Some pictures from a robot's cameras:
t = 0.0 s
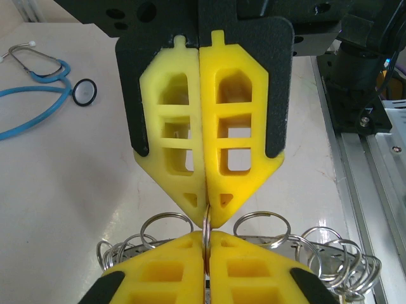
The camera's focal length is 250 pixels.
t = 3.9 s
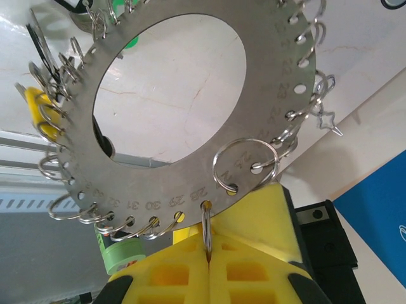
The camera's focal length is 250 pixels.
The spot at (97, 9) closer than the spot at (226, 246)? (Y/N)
N

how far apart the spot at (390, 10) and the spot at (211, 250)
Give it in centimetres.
about 45.1 cm

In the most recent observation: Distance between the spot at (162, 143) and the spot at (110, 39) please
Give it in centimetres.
about 18.1 cm

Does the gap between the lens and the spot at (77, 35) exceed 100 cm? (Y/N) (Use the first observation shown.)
N

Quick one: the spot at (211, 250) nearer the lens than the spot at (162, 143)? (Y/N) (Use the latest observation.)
Y

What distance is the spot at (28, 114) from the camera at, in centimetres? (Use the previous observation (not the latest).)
about 39.7 cm

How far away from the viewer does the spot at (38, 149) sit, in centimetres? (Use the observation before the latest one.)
about 34.4 cm

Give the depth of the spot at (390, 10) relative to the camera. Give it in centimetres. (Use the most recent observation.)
about 35.5 cm

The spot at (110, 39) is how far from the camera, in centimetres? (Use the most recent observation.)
about 17.3 cm

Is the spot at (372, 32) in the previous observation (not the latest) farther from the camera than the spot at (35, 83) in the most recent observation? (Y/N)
Y

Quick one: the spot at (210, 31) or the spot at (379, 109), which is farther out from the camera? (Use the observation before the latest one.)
the spot at (379, 109)

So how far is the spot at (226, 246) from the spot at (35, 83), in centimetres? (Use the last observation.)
about 20.9 cm

